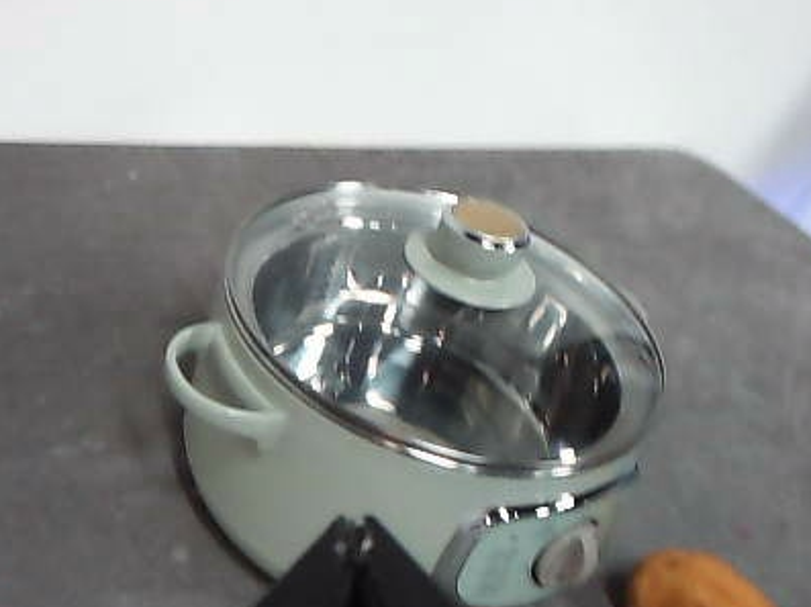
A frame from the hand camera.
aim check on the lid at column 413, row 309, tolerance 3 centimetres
no
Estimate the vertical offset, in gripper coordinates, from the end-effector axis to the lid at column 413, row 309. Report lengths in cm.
down by 7.9 centimetres
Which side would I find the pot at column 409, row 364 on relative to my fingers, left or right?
right
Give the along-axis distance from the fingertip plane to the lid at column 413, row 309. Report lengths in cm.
around 36.8 centimetres
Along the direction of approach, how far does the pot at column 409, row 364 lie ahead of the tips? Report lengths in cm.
around 42.8 centimetres
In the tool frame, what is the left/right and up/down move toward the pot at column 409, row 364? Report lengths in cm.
right by 3.5 centimetres, down by 13.4 centimetres
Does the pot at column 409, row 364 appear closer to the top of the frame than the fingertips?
yes
